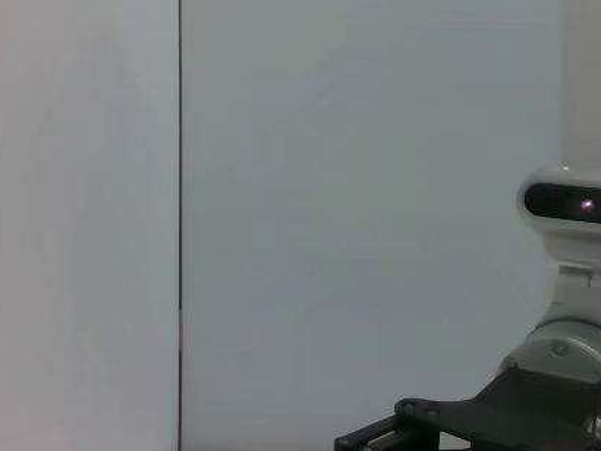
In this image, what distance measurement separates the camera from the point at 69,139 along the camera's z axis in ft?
2.383

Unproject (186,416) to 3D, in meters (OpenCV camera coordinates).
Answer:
(-0.116, 0.197, 0.930)

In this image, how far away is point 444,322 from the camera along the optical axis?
33.89 inches

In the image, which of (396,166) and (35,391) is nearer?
(35,391)

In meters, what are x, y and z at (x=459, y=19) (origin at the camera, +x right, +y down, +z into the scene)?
(0.151, -0.196, 0.844)

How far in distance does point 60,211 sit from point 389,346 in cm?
34.4

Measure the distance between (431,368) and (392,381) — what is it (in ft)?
0.136

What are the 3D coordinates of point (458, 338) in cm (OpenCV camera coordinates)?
(15.2, 11.0, 85.9)

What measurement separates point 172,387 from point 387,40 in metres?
0.408

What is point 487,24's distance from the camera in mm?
839

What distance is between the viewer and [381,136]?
86.4 cm

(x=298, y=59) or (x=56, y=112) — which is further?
(x=298, y=59)

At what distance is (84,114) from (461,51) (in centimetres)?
35.4

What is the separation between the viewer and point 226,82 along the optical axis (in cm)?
89.6

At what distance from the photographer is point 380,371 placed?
87.8 cm

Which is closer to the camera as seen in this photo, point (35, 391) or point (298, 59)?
point (35, 391)

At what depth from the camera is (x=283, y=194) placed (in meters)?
0.891

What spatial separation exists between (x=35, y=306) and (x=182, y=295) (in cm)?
24.4

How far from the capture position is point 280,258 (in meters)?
0.895

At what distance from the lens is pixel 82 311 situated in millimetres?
751

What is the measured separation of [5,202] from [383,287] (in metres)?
0.375
